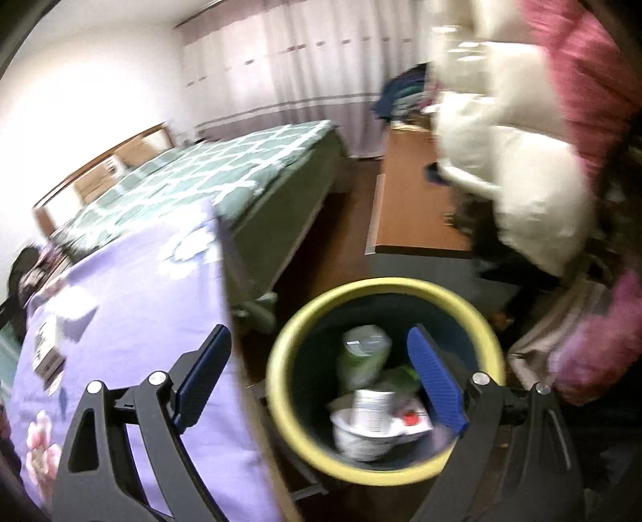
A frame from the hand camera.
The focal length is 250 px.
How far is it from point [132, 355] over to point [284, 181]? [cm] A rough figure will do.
101 cm

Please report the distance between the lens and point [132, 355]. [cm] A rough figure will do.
20 cm

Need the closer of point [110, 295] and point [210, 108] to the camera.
Point [110, 295]

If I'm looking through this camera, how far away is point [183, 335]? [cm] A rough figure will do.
21 cm

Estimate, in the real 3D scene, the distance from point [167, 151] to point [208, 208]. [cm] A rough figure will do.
257 cm

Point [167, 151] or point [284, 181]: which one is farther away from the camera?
Point [167, 151]

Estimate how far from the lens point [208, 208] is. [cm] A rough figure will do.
39 cm

